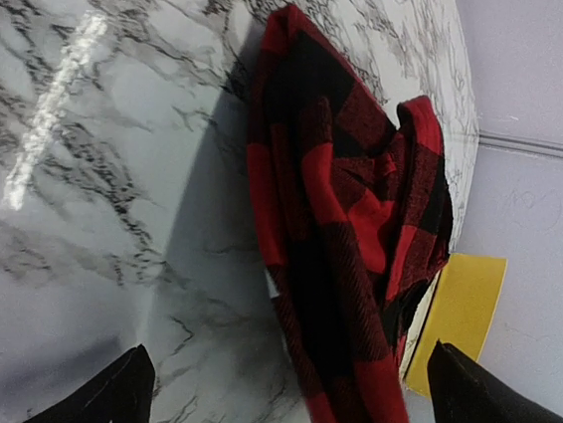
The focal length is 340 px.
how much further does the gripper need to advance to be level with the red-and-black checked soft garment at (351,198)
Roughly is fine. -> 59 mm
The red-and-black checked soft garment is the target. How far do I shift sideways and vertically to align? Roughly is fine. -> 25 mm right, 30 mm up
